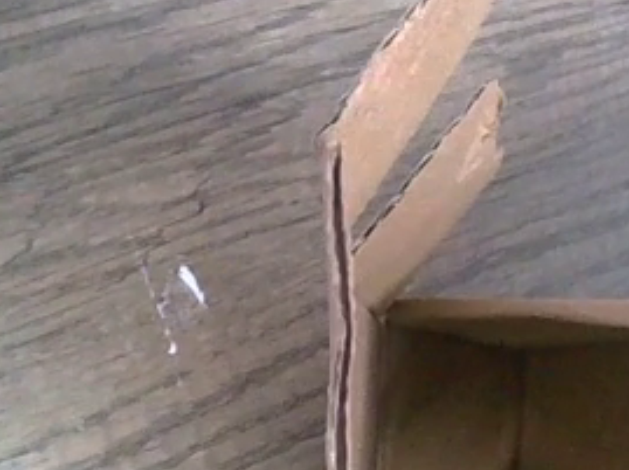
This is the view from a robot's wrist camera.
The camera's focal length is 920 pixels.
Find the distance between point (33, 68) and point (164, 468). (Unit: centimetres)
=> 10.8 cm
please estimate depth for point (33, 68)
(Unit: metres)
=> 0.238 m
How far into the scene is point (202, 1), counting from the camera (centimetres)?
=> 25.4 cm
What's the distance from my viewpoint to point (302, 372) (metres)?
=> 0.251 m
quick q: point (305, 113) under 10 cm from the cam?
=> Nope
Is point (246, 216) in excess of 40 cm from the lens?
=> Nope
